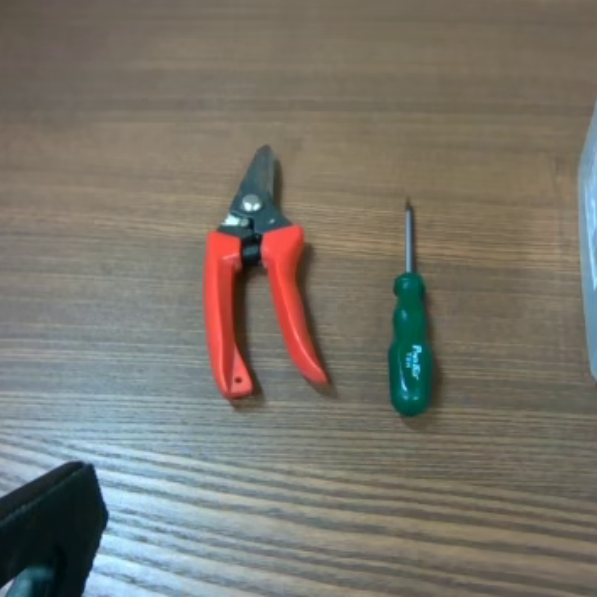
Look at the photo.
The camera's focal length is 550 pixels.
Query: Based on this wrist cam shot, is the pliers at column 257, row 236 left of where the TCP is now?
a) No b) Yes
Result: b) Yes
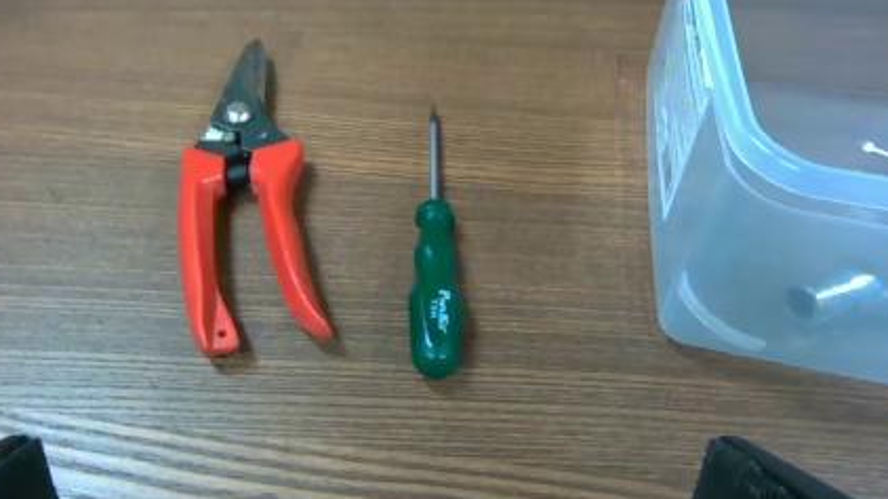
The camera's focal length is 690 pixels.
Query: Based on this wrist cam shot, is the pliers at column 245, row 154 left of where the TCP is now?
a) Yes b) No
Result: a) Yes
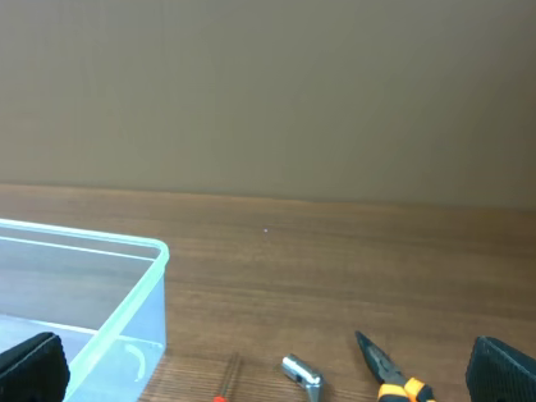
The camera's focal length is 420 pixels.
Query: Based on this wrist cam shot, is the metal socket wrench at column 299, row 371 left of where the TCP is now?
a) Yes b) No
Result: b) No
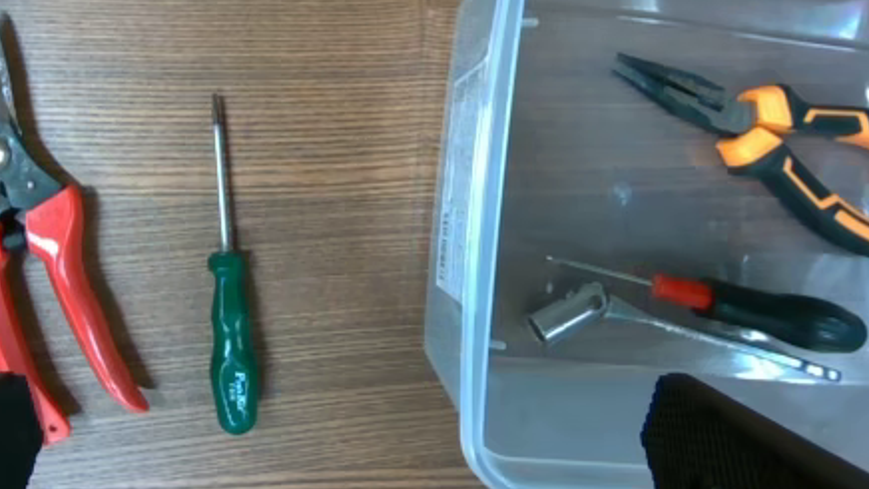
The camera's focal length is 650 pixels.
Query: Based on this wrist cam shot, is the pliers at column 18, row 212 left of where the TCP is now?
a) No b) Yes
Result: b) Yes
